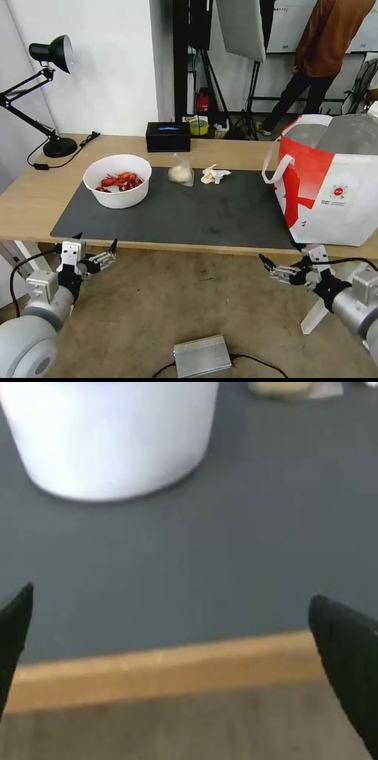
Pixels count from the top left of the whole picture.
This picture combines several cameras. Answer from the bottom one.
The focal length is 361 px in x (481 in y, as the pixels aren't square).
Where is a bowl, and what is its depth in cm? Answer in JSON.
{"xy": [106, 413], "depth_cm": 26.2}
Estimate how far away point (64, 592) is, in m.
0.250
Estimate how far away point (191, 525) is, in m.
0.289
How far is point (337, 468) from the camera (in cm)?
32.6
